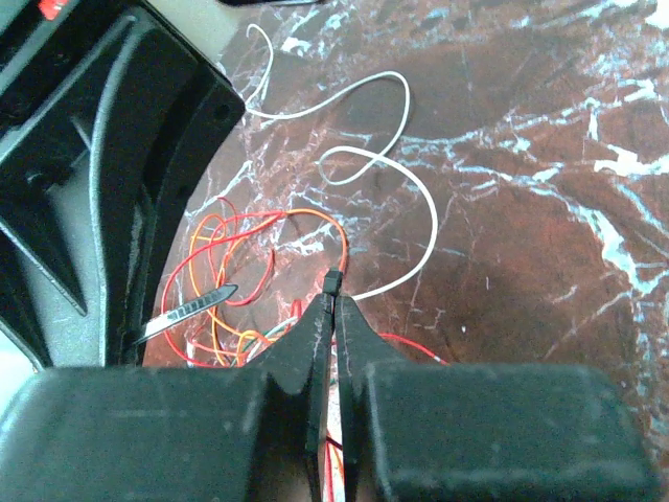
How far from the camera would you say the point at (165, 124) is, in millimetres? 137
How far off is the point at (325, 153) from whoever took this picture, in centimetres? 29.6
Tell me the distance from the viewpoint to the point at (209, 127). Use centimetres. 14.4
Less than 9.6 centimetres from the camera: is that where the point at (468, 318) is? no
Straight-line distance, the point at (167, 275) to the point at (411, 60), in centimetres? 26.4
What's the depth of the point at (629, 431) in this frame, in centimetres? 3.3
